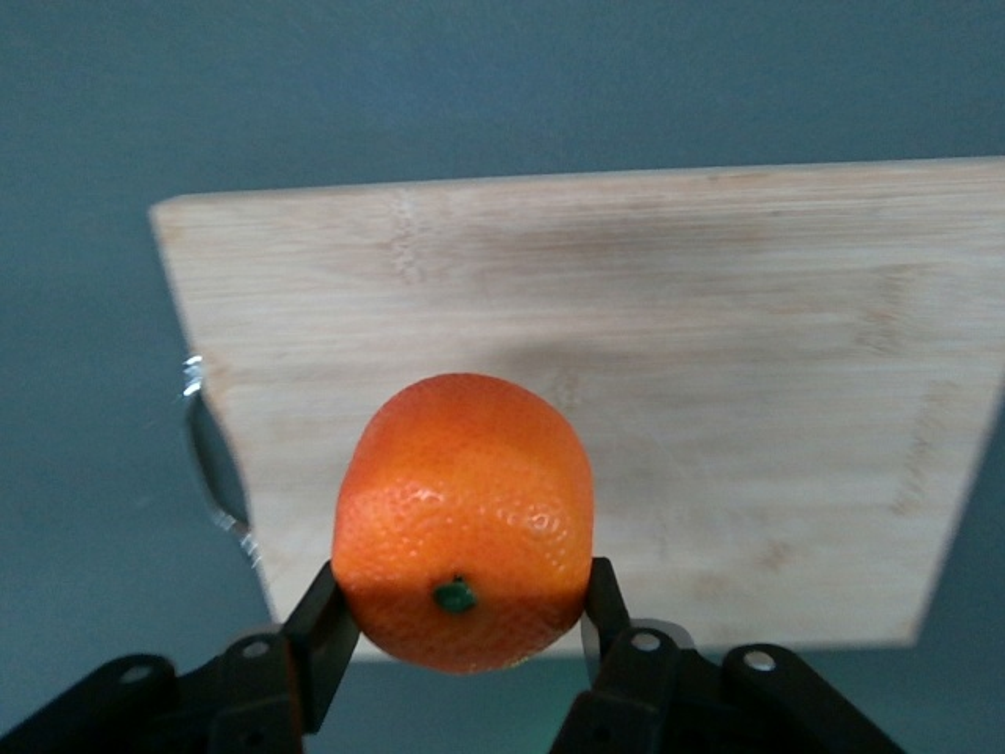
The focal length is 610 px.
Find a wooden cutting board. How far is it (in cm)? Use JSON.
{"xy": [770, 346], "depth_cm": 24.1}
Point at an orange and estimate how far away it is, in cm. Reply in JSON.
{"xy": [462, 545], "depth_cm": 13.0}
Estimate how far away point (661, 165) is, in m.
0.224
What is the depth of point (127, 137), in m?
0.222
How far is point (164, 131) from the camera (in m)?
0.221
